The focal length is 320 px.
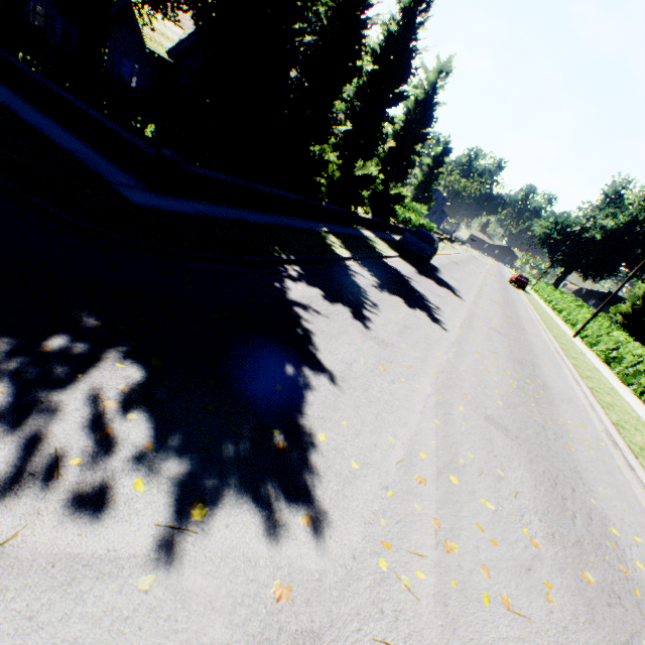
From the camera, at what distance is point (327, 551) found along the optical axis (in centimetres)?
251

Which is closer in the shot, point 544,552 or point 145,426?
point 145,426

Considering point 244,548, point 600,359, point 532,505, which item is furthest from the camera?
point 600,359

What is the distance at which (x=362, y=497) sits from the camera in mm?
3092

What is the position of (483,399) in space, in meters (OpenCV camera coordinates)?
(3.20, 1.53, 6.42)

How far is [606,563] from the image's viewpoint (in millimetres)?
3898

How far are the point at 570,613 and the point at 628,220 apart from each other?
2821 inches

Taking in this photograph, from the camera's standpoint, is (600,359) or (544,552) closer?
(544,552)

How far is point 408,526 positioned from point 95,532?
99.9 inches

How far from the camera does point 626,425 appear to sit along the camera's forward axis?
362 inches

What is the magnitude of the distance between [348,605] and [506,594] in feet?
5.51

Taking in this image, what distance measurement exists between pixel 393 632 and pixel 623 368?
1978 centimetres

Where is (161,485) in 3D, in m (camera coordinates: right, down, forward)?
(-1.18, 1.20, 2.37)

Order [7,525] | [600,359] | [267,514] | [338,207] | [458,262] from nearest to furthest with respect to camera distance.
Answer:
[7,525] → [267,514] → [338,207] → [600,359] → [458,262]

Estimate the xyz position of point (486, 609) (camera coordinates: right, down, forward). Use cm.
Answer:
(137, 240, 270)

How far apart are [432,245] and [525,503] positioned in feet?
54.6

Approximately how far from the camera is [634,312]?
4522cm

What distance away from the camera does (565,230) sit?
59062mm

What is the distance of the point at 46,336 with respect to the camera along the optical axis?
3012 mm

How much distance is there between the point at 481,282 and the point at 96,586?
28469 mm

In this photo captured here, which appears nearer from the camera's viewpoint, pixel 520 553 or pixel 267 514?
pixel 267 514

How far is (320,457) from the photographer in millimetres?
3279

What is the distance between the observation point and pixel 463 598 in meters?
2.69
